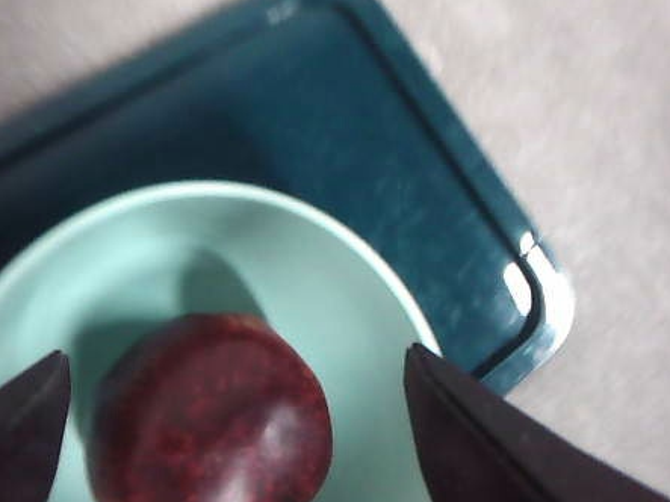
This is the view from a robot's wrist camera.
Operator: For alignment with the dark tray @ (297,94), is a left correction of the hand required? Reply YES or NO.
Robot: NO
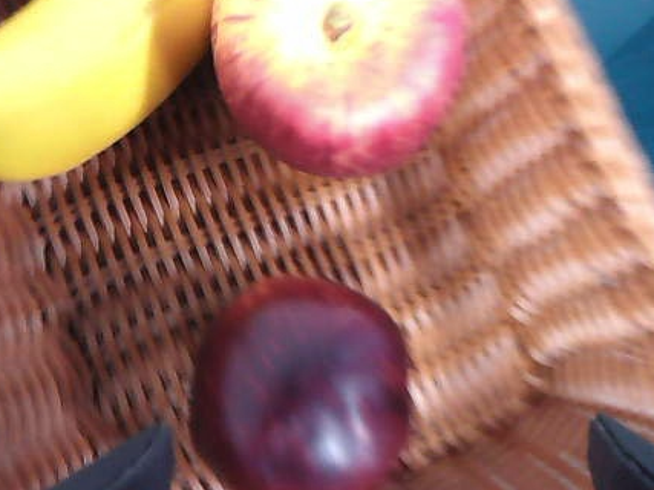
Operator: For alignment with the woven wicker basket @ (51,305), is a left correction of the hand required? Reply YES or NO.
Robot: YES
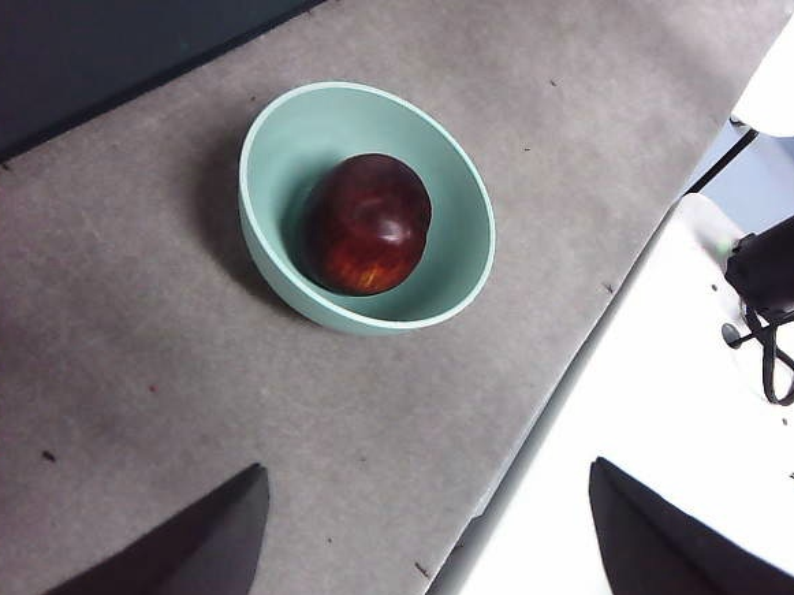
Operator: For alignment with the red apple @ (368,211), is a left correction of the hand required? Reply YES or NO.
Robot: YES
